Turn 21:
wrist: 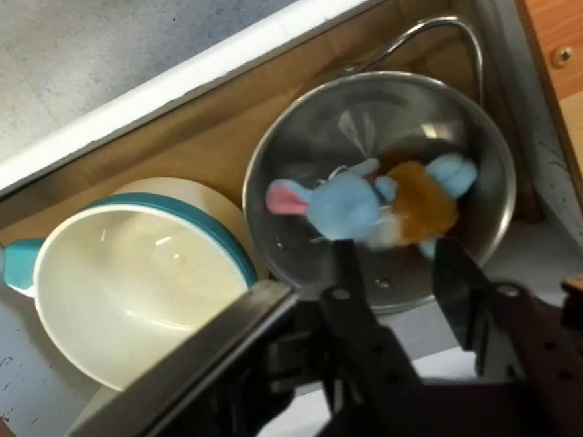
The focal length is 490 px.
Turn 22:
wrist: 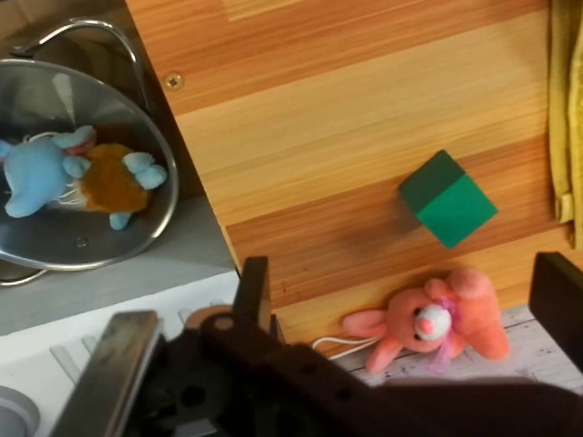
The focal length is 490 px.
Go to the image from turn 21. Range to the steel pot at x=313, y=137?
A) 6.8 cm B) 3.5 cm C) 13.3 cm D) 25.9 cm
D
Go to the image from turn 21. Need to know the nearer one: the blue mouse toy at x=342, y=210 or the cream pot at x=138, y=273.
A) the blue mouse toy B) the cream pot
A
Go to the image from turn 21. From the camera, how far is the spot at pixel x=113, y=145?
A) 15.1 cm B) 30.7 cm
B
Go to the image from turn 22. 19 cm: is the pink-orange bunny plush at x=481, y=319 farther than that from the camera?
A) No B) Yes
B
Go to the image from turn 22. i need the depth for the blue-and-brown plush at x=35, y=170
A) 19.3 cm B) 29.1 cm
B
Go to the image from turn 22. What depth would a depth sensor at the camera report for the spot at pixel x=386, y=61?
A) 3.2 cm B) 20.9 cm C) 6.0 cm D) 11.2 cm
B
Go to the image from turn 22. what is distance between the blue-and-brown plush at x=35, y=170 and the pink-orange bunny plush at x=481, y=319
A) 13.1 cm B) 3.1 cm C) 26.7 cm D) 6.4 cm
C
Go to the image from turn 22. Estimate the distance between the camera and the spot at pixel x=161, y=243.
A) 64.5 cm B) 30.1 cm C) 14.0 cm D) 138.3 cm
B
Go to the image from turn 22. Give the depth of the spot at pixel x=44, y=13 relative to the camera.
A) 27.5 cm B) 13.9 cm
A
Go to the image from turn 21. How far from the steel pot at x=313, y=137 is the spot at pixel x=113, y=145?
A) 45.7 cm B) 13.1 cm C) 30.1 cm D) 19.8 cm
B
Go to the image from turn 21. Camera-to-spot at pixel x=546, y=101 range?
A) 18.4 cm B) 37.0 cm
A
